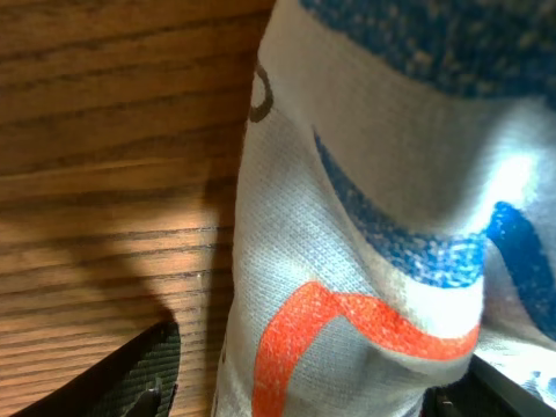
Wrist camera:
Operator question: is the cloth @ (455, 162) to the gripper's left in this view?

No.

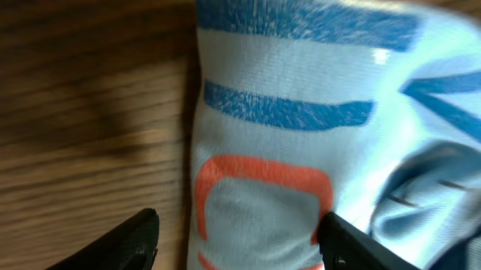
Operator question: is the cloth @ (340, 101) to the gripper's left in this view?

No.

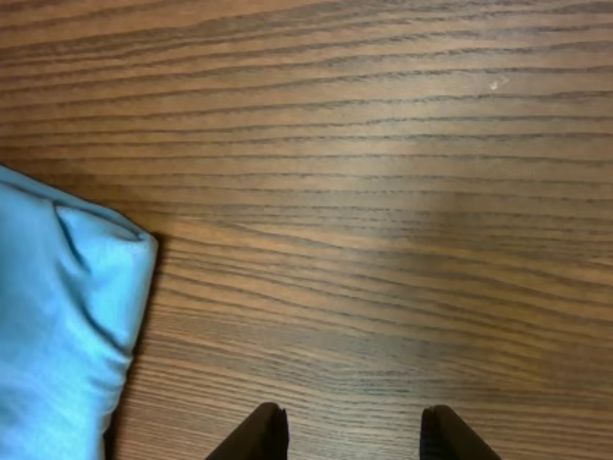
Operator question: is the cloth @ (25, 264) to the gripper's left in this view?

Yes.

